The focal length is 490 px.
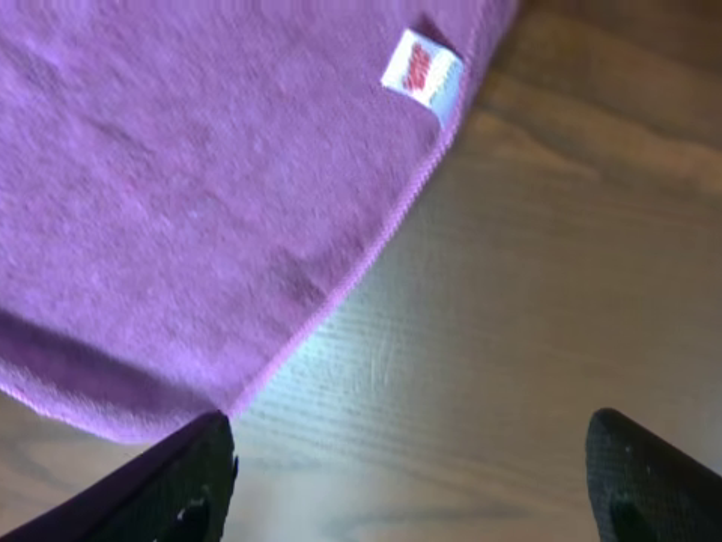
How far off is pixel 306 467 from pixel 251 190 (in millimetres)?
152

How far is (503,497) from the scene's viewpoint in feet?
0.83

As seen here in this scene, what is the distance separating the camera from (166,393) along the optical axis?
0.25 m

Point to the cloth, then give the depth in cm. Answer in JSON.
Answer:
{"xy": [152, 196], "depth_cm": 21.7}

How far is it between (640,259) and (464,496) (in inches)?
6.05

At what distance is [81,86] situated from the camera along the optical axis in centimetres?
20.2

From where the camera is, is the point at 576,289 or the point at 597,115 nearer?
the point at 597,115

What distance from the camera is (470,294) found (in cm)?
21.2

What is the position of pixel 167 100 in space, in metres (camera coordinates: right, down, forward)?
(-0.076, -0.067, 0.198)

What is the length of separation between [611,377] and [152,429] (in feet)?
0.74

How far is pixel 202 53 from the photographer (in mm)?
189

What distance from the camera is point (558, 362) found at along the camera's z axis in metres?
0.22

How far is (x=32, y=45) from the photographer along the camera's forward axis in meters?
0.20

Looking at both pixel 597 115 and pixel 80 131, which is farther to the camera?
pixel 80 131

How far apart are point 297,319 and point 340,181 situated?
0.222ft

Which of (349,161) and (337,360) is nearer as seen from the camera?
(349,161)

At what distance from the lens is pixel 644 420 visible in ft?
0.73

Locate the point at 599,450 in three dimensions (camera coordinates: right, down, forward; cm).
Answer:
(4.4, 3.3, 8.6)
